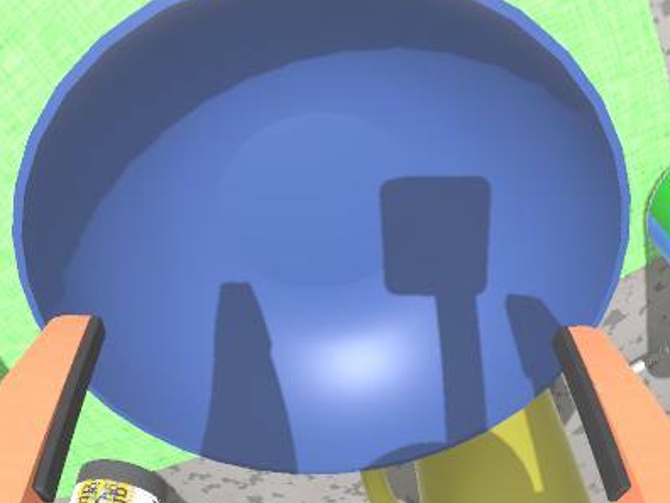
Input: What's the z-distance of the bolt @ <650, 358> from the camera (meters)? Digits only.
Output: 0.249
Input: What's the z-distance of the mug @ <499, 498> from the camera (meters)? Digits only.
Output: 0.185
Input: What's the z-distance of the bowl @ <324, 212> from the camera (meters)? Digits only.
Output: 0.187
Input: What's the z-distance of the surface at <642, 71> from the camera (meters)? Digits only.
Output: 0.165
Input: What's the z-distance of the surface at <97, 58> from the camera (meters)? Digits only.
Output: 0.100
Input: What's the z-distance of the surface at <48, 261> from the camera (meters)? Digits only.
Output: 0.143
